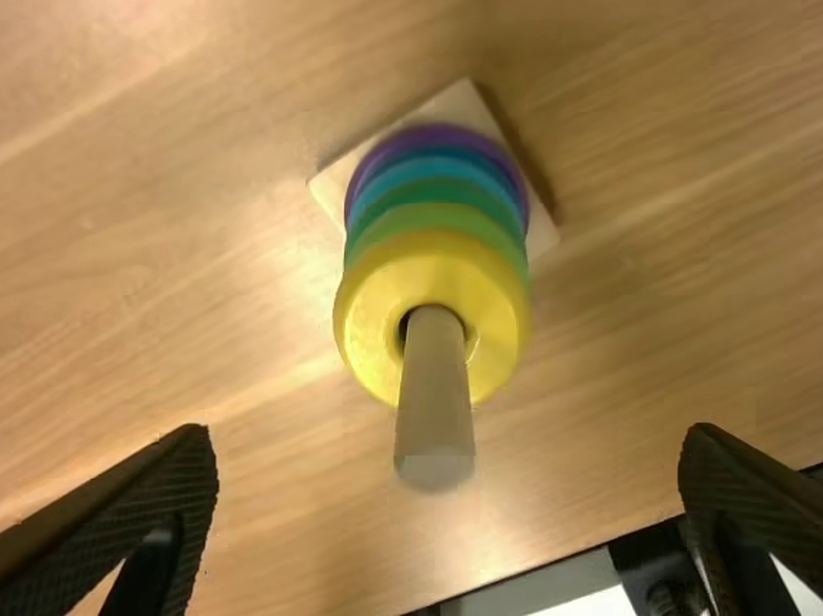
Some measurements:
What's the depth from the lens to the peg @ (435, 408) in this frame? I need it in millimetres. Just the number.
100
